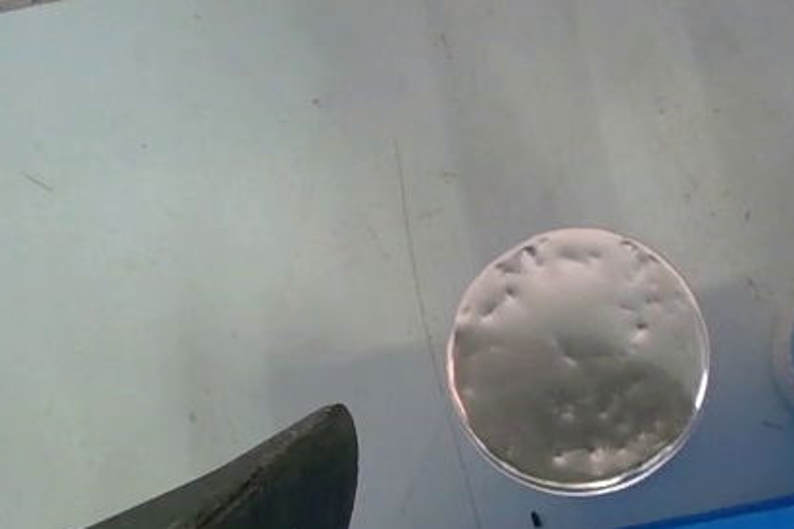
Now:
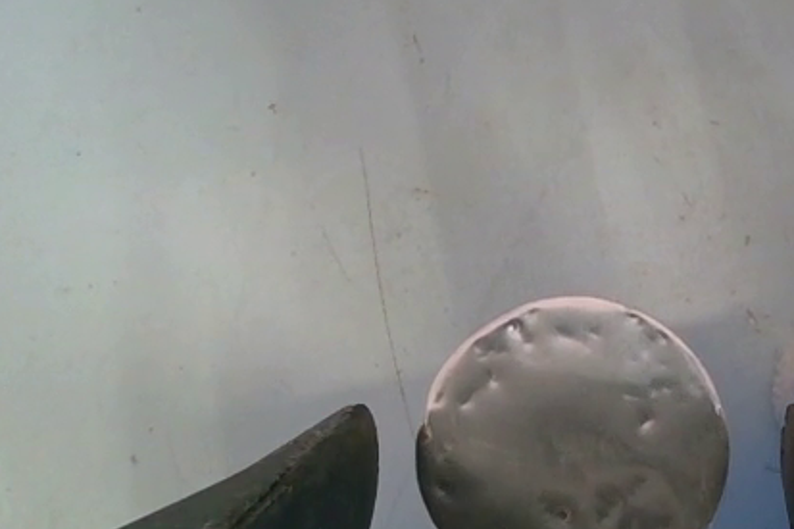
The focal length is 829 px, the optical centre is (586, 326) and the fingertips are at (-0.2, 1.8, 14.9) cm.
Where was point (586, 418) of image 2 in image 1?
[588, 328]
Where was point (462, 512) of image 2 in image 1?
[485, 407]
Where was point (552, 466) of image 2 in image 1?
[560, 368]
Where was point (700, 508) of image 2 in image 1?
[684, 403]
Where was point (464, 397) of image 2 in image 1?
[486, 310]
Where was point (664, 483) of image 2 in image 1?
[654, 382]
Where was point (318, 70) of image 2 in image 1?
[356, 68]
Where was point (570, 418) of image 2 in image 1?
[574, 327]
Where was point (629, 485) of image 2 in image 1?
[625, 383]
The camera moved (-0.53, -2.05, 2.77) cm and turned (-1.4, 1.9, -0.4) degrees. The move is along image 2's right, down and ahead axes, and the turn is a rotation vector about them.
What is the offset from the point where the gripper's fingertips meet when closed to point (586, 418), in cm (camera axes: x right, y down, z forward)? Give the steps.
Match in image 1: (588, 328)
Lens distortion: small
Without the rotation = (588, 328) rotated by (1.4, -1.9, 0.4) degrees = (561, 308)
Shift in y = 308 - 418 = -110 px
Pixels from centre = 308 - 326 = -18 px
Depth = (focal length * move down - pixels from centre * move ahead) / shift = (829 * (-2.05) - (-18) * 2.77) / (-110) = (-1699.45 - (-49.86)) / (-110) = -1649.59 / (-110) = 15.0 cm
Right of the camera = (x - centre x) * depth / focal length = (586 - 586) * 15.0 / 829 = 0.0 cm
Down from the camera = (y - centre y) * depth / focal length = (418 - 326) * 15.0 / 829 = 1.7 cm
Offset = (right, down, depth) - fingertips = (0.0, 1.7, 15.0) - (-0.2, 1.8, 14.9) = (0.2, -0.1, 0.1) cm
Would the fingertips close on that exact spot? yes
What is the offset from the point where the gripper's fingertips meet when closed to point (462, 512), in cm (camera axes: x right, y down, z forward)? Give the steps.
Match in image 1: (485, 407)
Lens distortion: small
Without the rotation = (485, 407) rotated by (1.4, -1.9, 0.4) degrees = (457, 386)
Shift in y = 386 - 512 = -126 px
Pixels from centre = 386 - 326 = 60 px
Depth = (focal length * move down - pixels from centre * move ahead) / shift = (829 * (-2.05) - 60 * 2.77) / (-126) = (-1699.45 - 166.2) / (-126) = -1865.65 / (-126) = 14.8 cm
Right of the camera = (x - centre x) * depth / focal length = (462 - 586) * 14.8 / 829 = -2.2 cm
Down from the camera = (y - centre y) * depth / focal length = (512 - 326) * 14.8 / 829 = 3.3 cm
Offset = (right, down, depth) - fingertips = (-2.2, 3.3, 14.8) - (-0.2, 1.8, 14.9) = (-2.0, 1.5, -0.1) cm
Would the fingertips close on that exact spot? maybe
